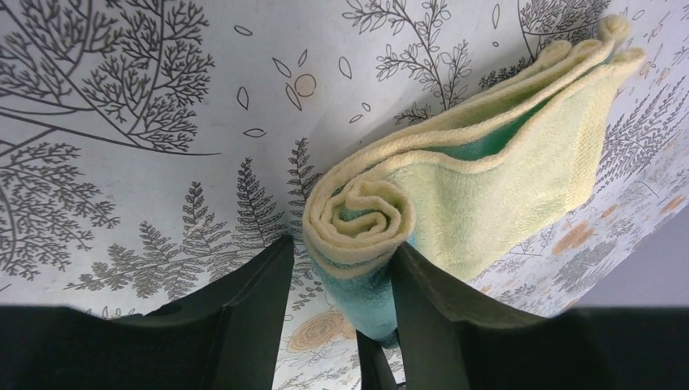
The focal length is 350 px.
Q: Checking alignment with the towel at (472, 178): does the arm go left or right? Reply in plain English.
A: From the hand's current position, the towel at (472, 178) is to the right.
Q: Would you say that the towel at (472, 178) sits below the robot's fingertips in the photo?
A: No.
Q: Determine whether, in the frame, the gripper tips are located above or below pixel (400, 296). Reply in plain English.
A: The gripper tips appear above pixel (400, 296) in the frame.
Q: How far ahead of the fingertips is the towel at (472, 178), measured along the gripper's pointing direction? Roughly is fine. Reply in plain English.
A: Along the tool axis, the towel at (472, 178) sits beyond the tool tip by 2 cm.
